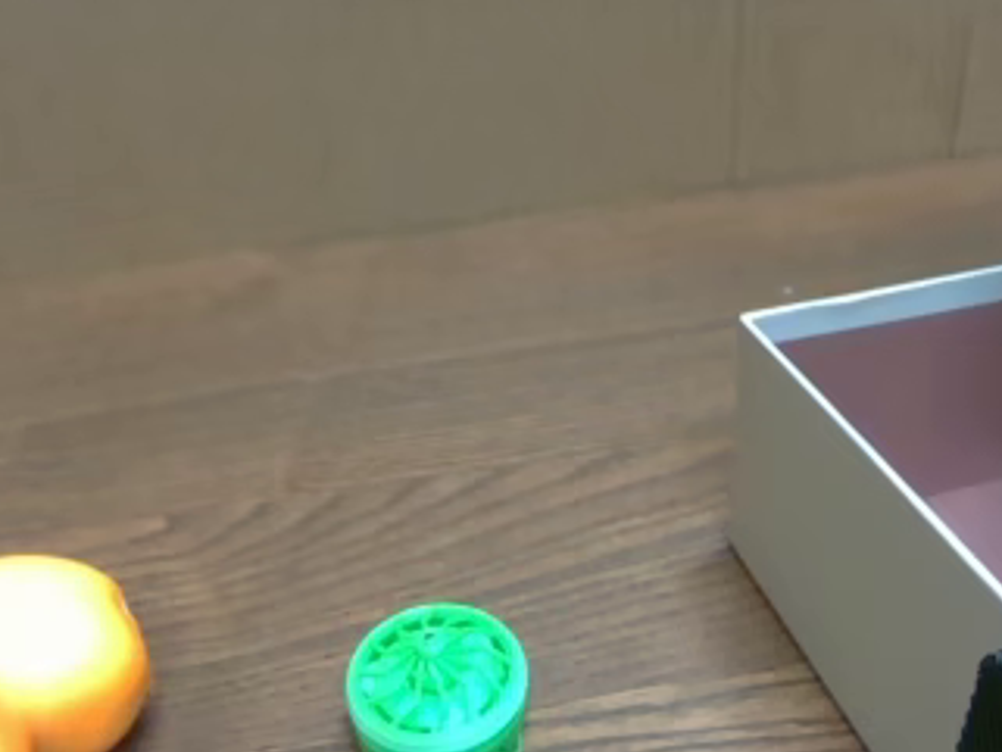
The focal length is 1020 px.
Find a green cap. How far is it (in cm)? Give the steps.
Pixel: (435, 666)
Opposite edges: (348, 700), (525, 700)
Size in pixels = 525 - 348 = 177 px
True size ≈ 4.9 cm
Distance = focal length × true size / size in pixels = 1020 × 4.9 / 177 = 28.2 cm
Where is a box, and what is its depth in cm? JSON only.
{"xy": [934, 394], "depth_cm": 33.8}
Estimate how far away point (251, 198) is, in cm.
58.5
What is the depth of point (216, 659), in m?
0.32
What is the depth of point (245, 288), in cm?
55.5
